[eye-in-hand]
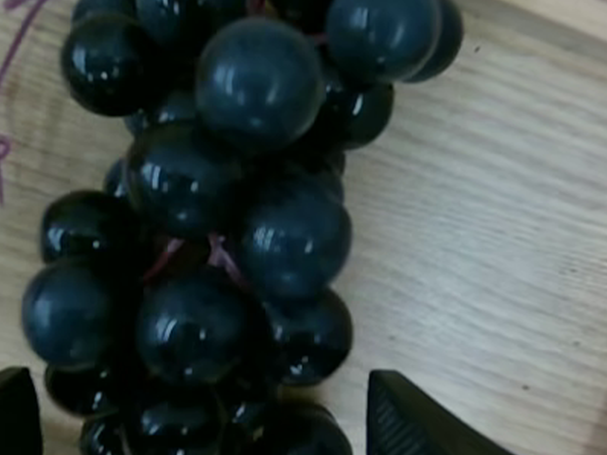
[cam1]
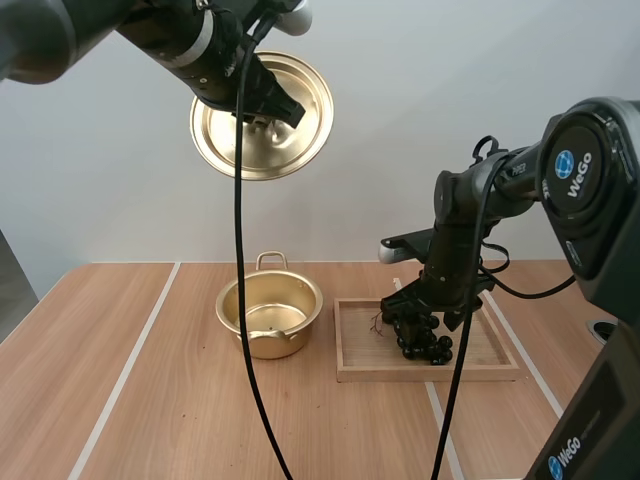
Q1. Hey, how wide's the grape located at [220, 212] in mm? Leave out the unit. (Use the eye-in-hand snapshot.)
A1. 21

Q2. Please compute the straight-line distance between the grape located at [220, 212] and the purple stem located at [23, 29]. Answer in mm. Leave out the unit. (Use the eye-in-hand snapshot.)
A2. 82

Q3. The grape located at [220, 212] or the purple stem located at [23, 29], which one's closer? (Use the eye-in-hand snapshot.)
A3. grape

